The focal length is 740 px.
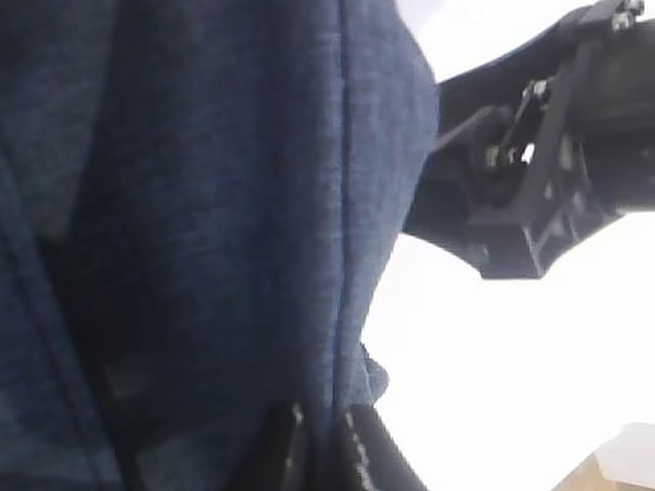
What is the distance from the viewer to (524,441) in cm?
47.1

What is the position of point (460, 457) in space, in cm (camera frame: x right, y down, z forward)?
(7.8, 12.5, 43.8)

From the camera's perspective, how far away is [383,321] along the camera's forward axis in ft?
1.33

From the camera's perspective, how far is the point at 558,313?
497mm

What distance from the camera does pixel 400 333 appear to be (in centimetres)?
41.3

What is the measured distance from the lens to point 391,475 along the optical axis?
0.09m

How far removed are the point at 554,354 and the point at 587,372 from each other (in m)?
0.04

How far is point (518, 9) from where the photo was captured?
18.26 inches

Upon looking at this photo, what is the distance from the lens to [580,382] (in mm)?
506

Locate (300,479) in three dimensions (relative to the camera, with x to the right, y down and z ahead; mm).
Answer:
(-3, 30, 94)

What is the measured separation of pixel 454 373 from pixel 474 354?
0.064 feet

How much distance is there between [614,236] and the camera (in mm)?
533

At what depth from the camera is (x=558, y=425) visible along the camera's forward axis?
491 mm

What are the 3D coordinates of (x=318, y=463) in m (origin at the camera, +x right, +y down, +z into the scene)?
(-0.001, 0.031, 0.105)
